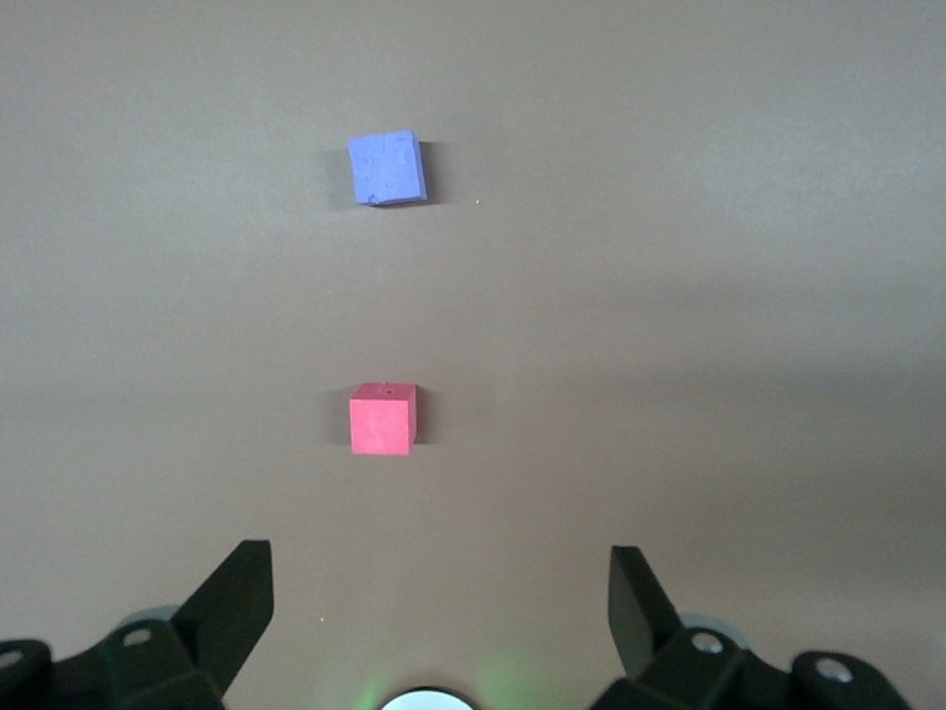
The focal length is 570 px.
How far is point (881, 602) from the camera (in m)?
0.679
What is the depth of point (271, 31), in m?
0.554
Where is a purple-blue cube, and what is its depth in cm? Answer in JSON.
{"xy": [386, 161], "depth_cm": 52.7}
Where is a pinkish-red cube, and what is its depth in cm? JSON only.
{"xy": [382, 407], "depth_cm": 57.7}
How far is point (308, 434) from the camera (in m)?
0.647
